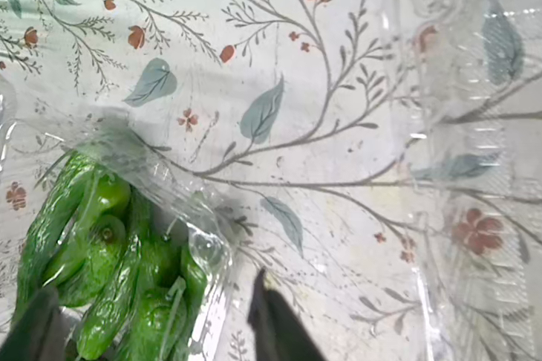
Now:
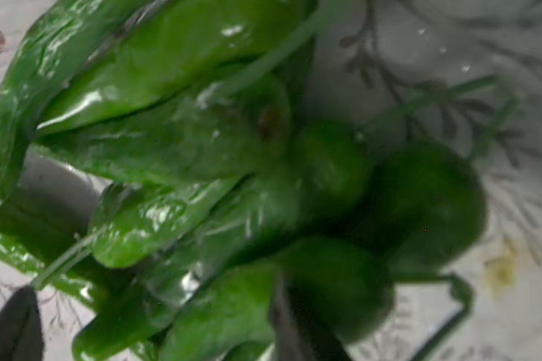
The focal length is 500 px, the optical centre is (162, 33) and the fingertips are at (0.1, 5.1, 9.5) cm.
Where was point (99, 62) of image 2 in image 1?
[65, 240]
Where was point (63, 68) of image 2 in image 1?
[47, 245]
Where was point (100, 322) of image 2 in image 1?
out of view
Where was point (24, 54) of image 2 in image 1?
[27, 242]
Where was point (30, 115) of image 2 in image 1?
[35, 275]
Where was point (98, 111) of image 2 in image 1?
[70, 269]
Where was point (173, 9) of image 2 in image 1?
[80, 201]
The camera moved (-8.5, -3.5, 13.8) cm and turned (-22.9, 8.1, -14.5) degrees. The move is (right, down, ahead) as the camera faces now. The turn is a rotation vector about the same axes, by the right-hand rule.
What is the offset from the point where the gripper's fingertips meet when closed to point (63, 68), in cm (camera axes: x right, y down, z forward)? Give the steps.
Match in image 1: (47, 245)
Lens distortion: small
Corrected for the turn = (47, 245) rotated by (22.9, -8.1, 14.5) degrees = (-44, -3)
Disparity in x = -44 - 63 = -107 px
Pixels from centre = -44 - 162 = -206 px
Depth = (focal length · move right - pixels from centre · move ahead) / disparity = (500 · (-8.5) - (-206) · 13.8) / (-107) = (-4250 - (-2842.8)) / (-107) = -1407.2 / (-107) = 13.2 cm
Right of the camera = (x - centre x) · depth / focal length = (63 - 162) · 13.2 / 500 = -2.6 cm
Down from the camera = (y - centre y) · depth / focal length = (68 - 33) · 13.2 / 500 = 0.9 cm
From the fingertips = (right, down, depth) - fingertips = (-2.6, 0.9, 13.2) - (0.1, 5.1, 9.5) = (-2.7, -4.2, 3.7) cm
Between the fingers? no
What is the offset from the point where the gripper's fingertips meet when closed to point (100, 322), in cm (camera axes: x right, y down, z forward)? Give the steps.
Match in image 1: out of view, so can't triangulate
Depth by eye ≈ 14.4 cm
Right of the camera ≈ -1.8 cm
Down from the camera ≈ 7.8 cm
From the fingertips = (right, down, depth) - fingertips = (-1.8, 7.8, 14.4) - (0.1, 5.1, 9.5) = (-1.9, 2.7, 4.9) cm
Between the fingers? no
